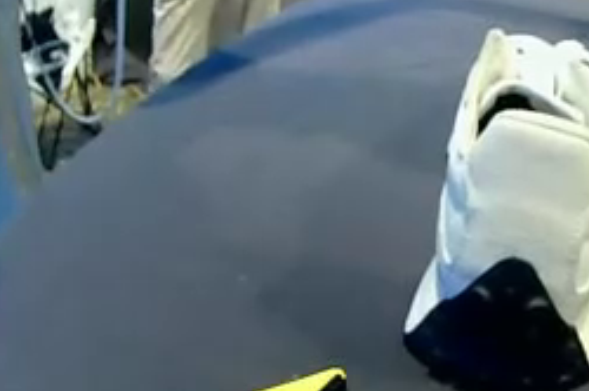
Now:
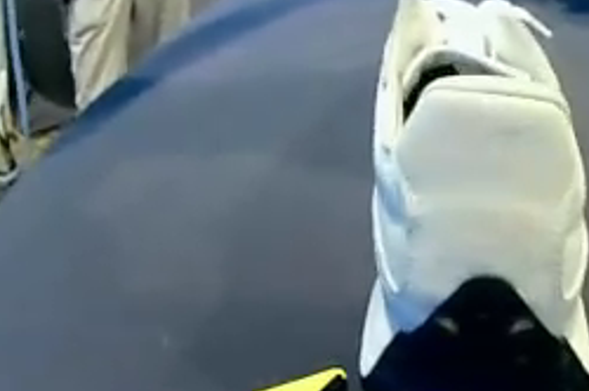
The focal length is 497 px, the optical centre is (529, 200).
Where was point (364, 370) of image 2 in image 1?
[408, 328]
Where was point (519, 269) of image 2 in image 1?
[542, 258]
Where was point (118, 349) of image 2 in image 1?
[194, 280]
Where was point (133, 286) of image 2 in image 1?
[215, 231]
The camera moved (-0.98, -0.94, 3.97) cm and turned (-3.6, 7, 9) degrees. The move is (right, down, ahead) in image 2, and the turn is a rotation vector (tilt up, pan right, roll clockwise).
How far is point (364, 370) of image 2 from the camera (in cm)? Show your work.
Same point in image 1: (408, 328)
Lens distortion: too large to triangulate
Estimated depth: about 17.6 cm
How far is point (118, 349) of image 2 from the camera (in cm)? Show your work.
Same point in image 1: (194, 280)
Lens distortion: too large to triangulate
Estimated depth: about 16.6 cm
